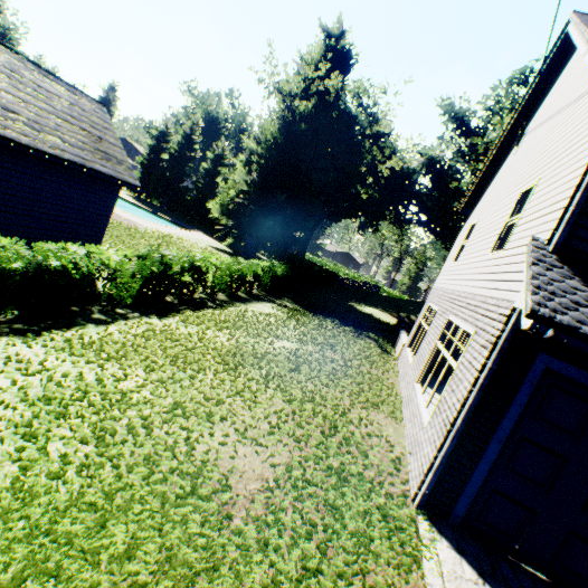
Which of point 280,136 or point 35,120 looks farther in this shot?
point 280,136

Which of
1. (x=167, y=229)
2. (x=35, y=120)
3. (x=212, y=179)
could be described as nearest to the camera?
(x=35, y=120)

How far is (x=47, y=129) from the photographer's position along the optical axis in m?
10.2

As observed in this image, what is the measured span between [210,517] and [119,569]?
3.63 feet

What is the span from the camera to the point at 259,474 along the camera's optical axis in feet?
17.5

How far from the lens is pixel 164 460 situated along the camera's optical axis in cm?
502

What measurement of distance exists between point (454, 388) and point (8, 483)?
6.30 metres

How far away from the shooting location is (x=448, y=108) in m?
47.8

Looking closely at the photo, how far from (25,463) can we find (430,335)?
9548 millimetres

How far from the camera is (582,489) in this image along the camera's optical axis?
523cm

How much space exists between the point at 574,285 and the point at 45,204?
42.4 ft

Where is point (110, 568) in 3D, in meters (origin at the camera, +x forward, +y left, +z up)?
(3.42, 1.71, -2.55)

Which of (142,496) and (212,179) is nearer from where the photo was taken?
(142,496)

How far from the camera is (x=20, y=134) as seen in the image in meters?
9.21

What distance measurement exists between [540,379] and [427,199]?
52.8 m

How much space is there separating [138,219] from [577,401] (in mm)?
31872

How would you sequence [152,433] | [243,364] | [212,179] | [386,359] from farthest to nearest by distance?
[212,179] > [386,359] > [243,364] > [152,433]

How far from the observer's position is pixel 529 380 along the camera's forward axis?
529 centimetres

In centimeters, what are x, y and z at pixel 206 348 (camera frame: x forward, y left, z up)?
(933, 227, -139)

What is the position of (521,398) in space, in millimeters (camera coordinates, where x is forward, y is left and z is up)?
(5332, -3372, -1540)

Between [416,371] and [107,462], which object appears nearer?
[107,462]

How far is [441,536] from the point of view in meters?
5.29

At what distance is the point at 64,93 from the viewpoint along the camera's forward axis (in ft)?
38.6
